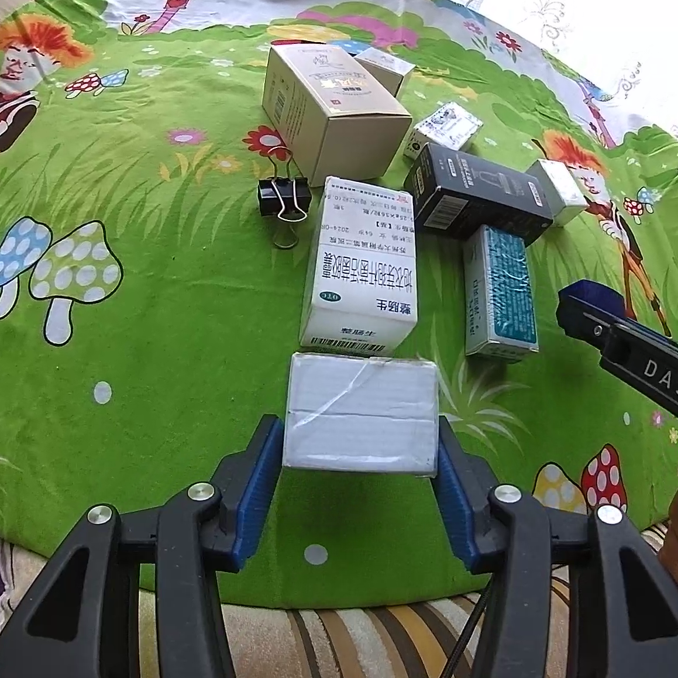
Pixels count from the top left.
If a curtain were drawn across the photo starting from the right edge, would the black rectangular box at [482, 199] be hidden before the centre is?
yes

For a grab at the centre of this view, which way should the robot correct to get the black rectangular box at [482, 199], left or right?
right

